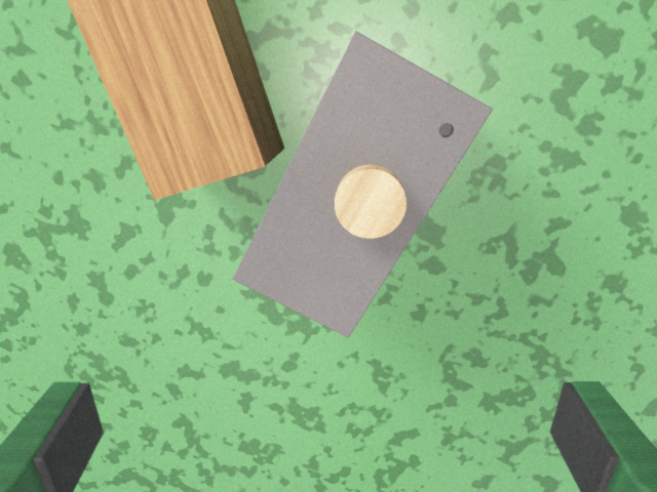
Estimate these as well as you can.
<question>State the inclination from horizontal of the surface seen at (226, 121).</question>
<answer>roughly 0°</answer>
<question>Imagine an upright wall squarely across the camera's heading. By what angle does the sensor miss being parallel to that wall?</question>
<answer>roughly 69°</answer>
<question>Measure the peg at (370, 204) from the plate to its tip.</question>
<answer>roughly 0.8 cm</answer>
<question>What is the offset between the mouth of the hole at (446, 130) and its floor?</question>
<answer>roughly 0.5 cm</answer>
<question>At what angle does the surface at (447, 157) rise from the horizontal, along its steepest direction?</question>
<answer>roughly 0°</answer>
